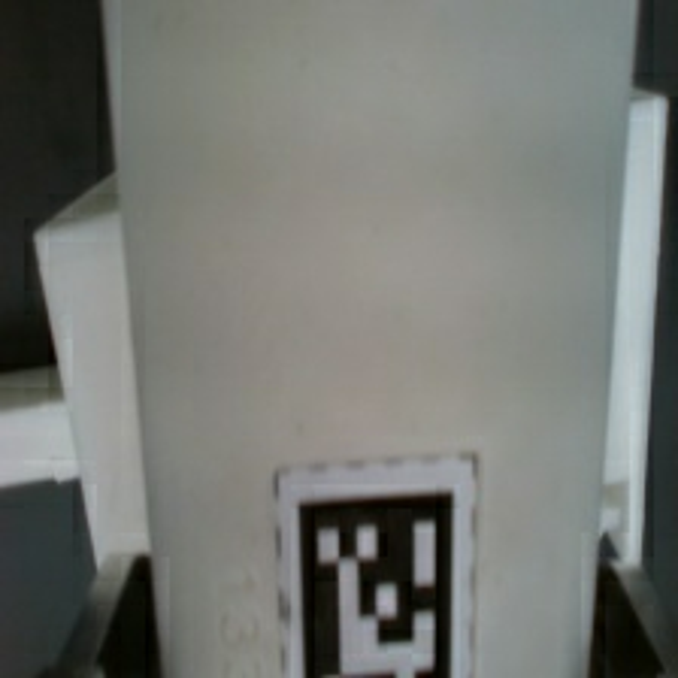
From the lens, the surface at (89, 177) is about 221mm away.
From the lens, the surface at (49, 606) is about 263mm away.
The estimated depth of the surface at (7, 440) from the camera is 219mm.
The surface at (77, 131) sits 217mm from the camera.
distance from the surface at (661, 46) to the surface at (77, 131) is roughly 264mm
